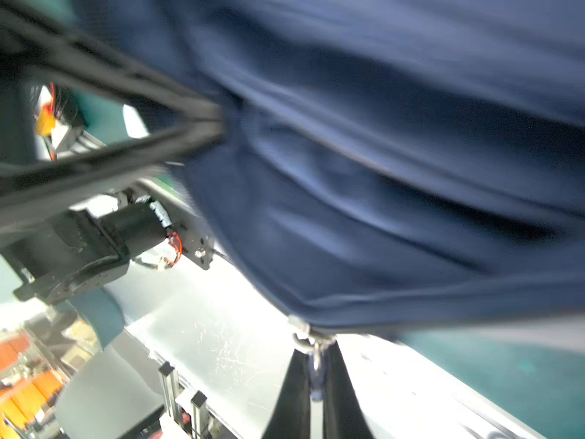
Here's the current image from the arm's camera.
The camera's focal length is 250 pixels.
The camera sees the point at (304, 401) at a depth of 6.8 centimetres.
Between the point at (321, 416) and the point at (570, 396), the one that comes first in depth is the point at (321, 416).
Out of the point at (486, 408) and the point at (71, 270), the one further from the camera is the point at (71, 270).
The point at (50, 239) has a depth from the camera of 25.7 centimetres.
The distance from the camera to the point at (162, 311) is 56.3 centimetres.
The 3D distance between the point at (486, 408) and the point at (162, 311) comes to 57.3 centimetres.
